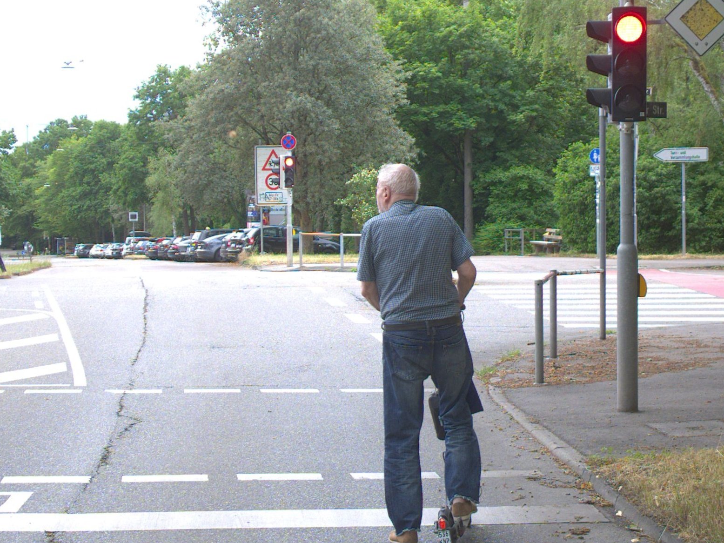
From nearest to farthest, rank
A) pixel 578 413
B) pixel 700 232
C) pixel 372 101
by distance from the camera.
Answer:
pixel 578 413 → pixel 700 232 → pixel 372 101

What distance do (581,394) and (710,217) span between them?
3027 centimetres

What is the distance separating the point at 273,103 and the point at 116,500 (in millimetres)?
44074

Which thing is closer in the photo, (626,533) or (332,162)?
(626,533)

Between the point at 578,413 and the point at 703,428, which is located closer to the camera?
the point at 703,428

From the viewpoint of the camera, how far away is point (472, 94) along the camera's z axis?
2387 inches

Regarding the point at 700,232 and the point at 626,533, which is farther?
the point at 700,232

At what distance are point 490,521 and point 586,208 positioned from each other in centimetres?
4163

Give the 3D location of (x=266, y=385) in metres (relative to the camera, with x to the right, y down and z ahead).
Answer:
(-0.90, 1.07, 15.10)

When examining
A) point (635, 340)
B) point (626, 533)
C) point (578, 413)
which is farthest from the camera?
point (635, 340)

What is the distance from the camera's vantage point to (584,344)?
19.2m

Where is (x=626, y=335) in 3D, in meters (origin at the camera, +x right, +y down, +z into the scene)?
(3.45, 0.83, 20.75)

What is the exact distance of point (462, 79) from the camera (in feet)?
199

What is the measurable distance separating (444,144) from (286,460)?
53675 mm

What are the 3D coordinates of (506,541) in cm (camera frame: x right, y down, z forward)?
(71, 132, 785)

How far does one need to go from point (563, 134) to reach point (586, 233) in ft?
49.0

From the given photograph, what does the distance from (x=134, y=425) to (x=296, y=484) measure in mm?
2915

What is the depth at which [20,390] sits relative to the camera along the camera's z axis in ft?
47.3

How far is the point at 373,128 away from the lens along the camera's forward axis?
5182 centimetres

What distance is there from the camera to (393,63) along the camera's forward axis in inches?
2154

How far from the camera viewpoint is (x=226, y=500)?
902 centimetres

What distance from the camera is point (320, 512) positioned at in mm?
8760

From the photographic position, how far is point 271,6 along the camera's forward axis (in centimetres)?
5273
